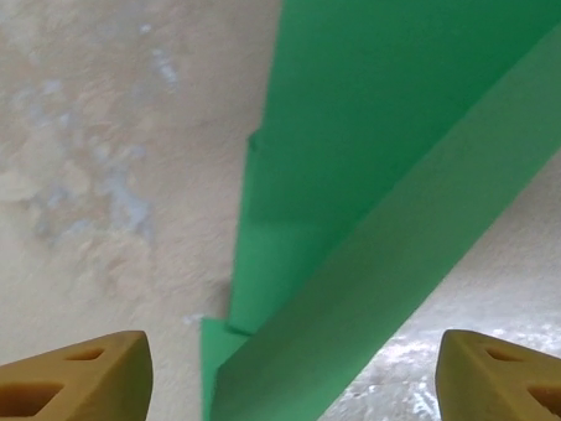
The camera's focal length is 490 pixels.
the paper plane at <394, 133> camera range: 11.8 centimetres
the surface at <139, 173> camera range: 14.3 centimetres
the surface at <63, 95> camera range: 14.2 centimetres
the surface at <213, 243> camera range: 14.2 centimetres
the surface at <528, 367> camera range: 7.7 centimetres
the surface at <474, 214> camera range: 11.6 centimetres
